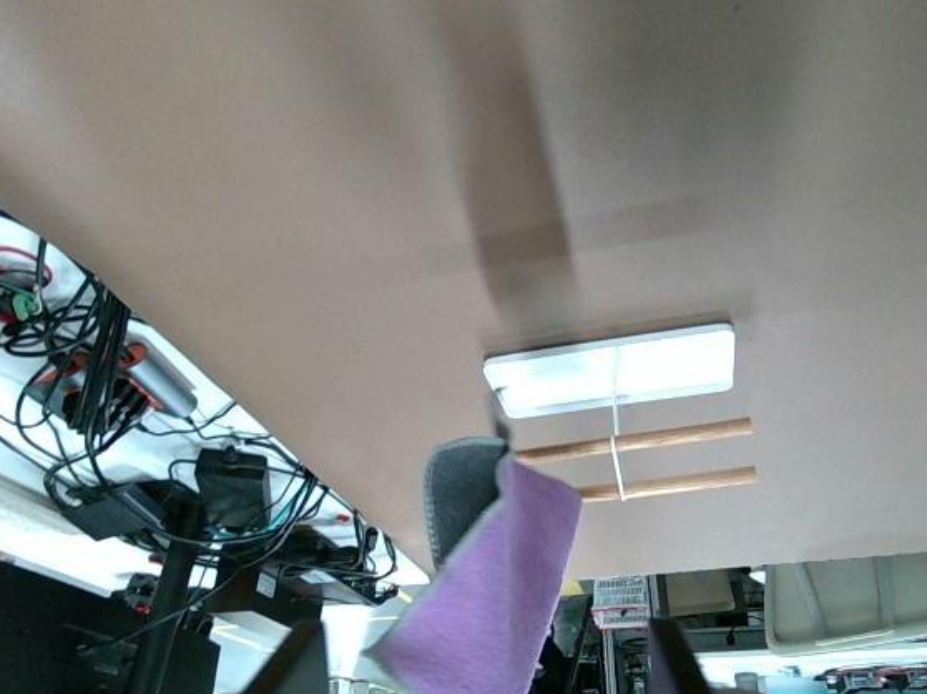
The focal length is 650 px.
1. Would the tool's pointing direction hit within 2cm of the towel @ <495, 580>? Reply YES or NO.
NO.
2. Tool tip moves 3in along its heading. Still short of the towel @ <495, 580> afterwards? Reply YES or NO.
YES.
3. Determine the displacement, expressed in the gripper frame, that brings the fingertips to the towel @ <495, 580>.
Left 0.5cm, down 4.3cm and forward 14.0cm.
